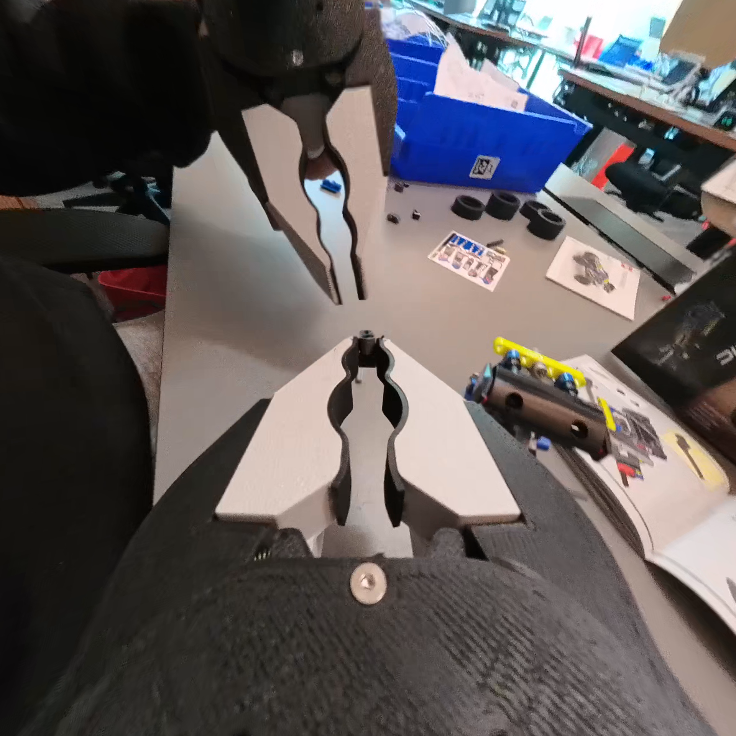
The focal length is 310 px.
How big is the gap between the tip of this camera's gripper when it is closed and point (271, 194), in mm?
89

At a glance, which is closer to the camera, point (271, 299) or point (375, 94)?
point (375, 94)

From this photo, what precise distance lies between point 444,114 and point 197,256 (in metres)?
0.353

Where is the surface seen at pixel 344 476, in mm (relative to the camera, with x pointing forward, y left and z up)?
(73, 5, -26)

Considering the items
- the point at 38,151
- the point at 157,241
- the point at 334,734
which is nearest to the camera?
the point at 334,734

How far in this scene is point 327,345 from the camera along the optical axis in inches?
9.28

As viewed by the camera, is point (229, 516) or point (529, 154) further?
point (529, 154)

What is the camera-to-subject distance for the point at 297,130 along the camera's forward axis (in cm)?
15.3

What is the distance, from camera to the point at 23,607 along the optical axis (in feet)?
0.384

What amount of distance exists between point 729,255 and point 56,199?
1951mm

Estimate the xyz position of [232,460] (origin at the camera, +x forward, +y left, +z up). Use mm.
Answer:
(75, 33, -22)

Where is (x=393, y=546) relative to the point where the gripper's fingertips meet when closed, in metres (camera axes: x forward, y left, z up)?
(0.009, -0.013, -0.108)

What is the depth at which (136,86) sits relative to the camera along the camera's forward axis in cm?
20.3

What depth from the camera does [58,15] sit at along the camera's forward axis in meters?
0.184

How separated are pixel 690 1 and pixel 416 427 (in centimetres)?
228.9

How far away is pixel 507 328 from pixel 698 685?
24.1 centimetres

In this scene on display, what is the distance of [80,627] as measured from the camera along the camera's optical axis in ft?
0.407

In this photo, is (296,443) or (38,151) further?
(38,151)

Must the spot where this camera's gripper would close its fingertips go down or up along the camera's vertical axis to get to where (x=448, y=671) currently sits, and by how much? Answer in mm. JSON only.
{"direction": "down", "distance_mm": 55}

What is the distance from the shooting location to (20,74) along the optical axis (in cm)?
19.6

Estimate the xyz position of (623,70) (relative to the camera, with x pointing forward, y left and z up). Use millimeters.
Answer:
(3994, -3310, 3845)

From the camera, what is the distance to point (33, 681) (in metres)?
0.110

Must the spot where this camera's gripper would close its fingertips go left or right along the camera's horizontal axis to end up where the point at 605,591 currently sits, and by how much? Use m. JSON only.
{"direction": "right", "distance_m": 0.040}

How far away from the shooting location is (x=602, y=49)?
4.298 m

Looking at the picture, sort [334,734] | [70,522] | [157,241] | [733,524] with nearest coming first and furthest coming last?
[334,734], [70,522], [733,524], [157,241]

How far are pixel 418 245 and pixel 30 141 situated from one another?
32.7 cm

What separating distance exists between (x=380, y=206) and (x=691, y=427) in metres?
0.309
